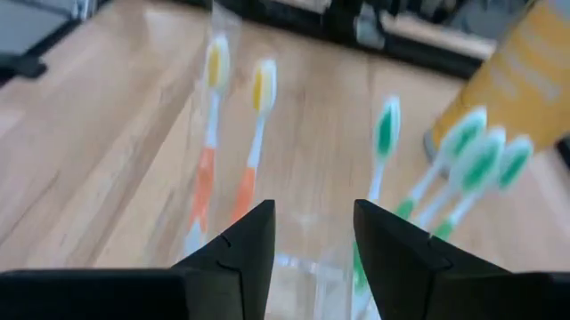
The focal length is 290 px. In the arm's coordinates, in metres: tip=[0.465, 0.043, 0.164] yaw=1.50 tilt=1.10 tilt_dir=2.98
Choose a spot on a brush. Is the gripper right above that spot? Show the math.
Brush: pixel (242, 205)
Spot straight below the gripper: (261, 315)
Offset right in the image ≈ -0.025 m
Offset up in the image ≈ 0.092 m
Image right, in the arm's axes = (cos(yaw), sin(yaw)) = (cos(1.50), sin(1.50)) = (0.071, 0.997)
Image up, in the arm's axes = (-sin(yaw), cos(yaw)) = (-0.997, 0.071)
Move = offset right × image right + offset up × image up = -0.025 × (0.071, 0.997) + 0.092 × (-0.997, 0.071) = (-0.093, -0.018) m
New position = tip + move = (0.465, 0.043) + (-0.093, -0.018) = (0.372, 0.025) m
Distance to move = √((-0.093)² + (-0.018)²) = 0.095 m
Lined up (within 0.02 m)? 0.095 ≥ 0.02, so no
